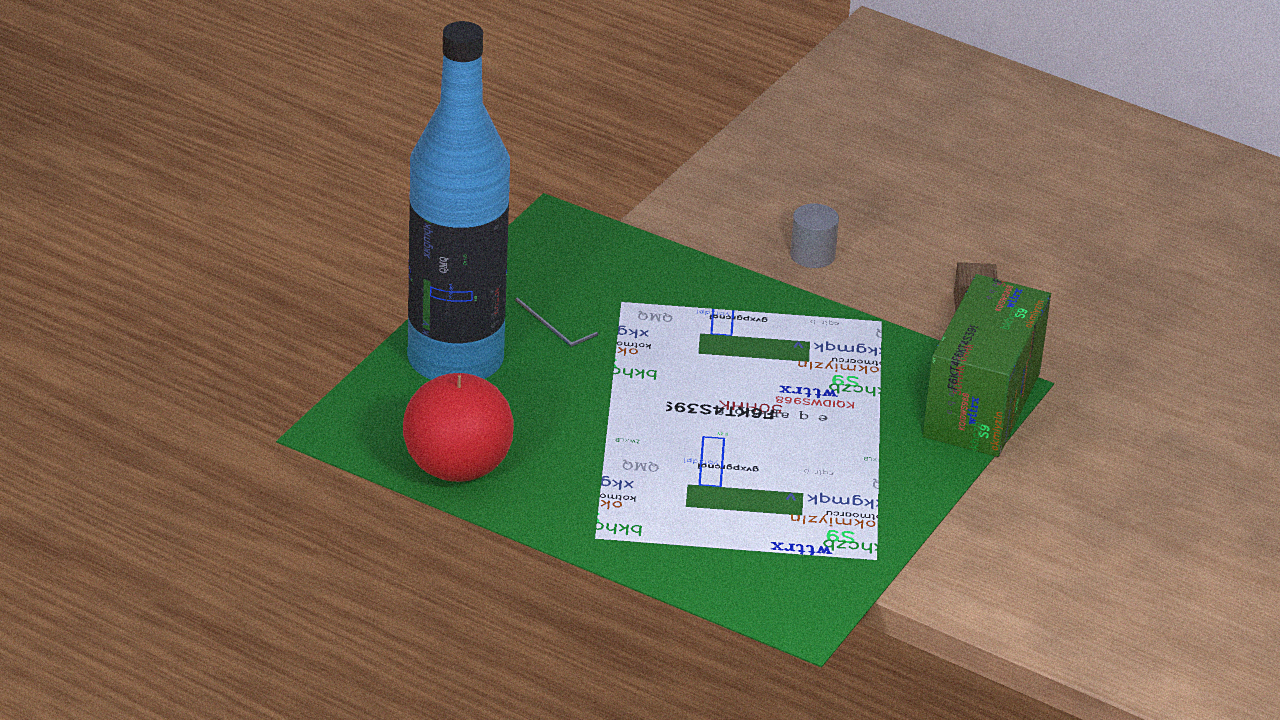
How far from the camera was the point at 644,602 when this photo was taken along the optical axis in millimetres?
3790

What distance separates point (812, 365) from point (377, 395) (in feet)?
1.134

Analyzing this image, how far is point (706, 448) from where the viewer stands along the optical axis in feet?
9.655

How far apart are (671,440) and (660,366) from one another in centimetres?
9.3

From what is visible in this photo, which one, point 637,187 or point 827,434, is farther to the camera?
point 637,187

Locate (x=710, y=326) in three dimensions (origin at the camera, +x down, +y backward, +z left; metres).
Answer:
(-0.027, -3.067, -0.056)

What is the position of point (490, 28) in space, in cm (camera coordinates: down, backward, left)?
(-39.9, -461.0, 18.0)

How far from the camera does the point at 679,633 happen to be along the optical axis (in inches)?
147.88

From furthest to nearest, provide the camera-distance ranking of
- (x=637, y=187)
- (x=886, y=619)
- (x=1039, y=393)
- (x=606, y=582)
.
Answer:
(x=637, y=187), (x=606, y=582), (x=1039, y=393), (x=886, y=619)

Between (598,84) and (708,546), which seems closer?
(708,546)

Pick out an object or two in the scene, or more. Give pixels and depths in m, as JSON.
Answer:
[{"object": "hex key", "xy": [553, 329], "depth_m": 3.050}, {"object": "bottle", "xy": [458, 223], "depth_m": 2.899}]

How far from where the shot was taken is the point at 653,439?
2949 mm

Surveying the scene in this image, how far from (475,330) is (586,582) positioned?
2.897ft

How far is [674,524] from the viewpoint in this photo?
286.9 cm

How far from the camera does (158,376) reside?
13.258ft

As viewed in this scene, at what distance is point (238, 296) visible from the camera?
4159 mm

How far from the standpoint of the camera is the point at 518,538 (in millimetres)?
2848

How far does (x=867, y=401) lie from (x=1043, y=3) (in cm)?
52.5
